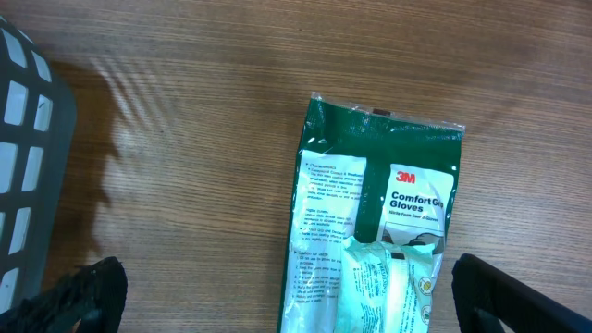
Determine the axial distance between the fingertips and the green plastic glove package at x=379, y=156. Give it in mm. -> About 144 mm along the axis.
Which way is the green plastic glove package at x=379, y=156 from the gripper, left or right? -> Right, as far as I can tell.
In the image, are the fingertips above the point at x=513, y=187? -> No.
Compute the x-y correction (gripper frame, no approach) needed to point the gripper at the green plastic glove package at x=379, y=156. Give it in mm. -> The gripper should go 65 mm right and 24 mm down.
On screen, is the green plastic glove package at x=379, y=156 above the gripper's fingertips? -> Yes.
